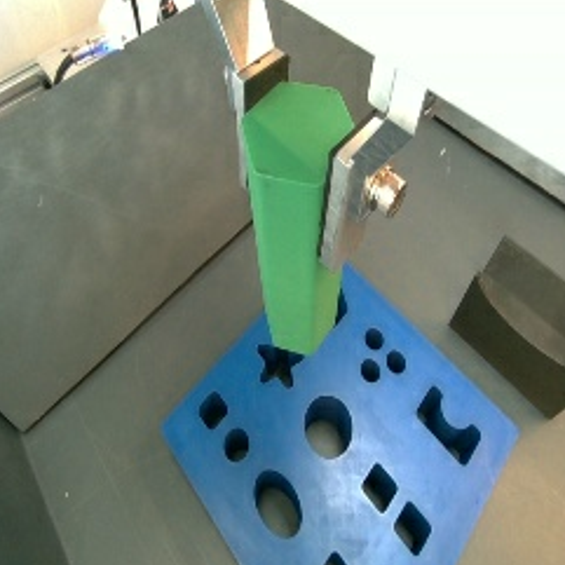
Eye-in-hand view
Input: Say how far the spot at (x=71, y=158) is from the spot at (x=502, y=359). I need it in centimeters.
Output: 48.7 centimeters
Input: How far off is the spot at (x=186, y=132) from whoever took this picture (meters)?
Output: 0.444 meters
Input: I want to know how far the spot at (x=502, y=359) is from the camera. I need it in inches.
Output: 15.5 inches
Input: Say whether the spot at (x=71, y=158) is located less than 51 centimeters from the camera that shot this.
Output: yes
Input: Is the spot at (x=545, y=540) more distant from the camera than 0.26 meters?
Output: yes
